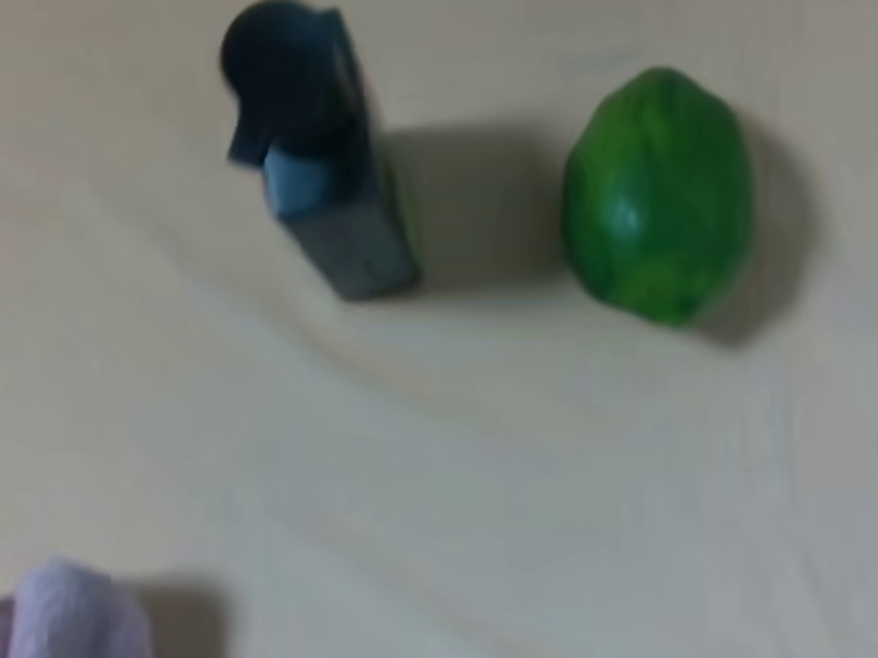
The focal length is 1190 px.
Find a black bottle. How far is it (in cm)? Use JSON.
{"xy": [289, 64], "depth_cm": 32.1}
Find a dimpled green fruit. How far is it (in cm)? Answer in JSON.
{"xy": [657, 178], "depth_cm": 37.9}
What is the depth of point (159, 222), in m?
0.47
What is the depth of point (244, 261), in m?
0.46
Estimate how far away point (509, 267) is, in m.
0.44
